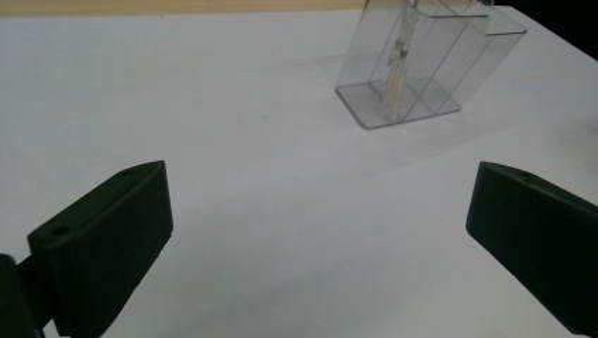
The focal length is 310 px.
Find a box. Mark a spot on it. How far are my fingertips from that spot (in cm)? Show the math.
Where the fingertips would meet: at (326, 174), depth ≈ 11.2 cm
Box: at (426, 66), depth ≈ 22.8 cm
Ahead = object depth - fingertip depth = 22.8 - 11.2 = 11.6 cm
Right of the fingertips ≈ 8.5 cm
Down from the fingertips ≈ -7.9 cm
Straight-line distance = √(ahead² + right² + down²) = √(11.6² + 8.5² + (-7.9)²) = 16.4 cm
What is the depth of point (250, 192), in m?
0.20
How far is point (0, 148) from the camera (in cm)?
18.8
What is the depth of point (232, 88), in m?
0.27
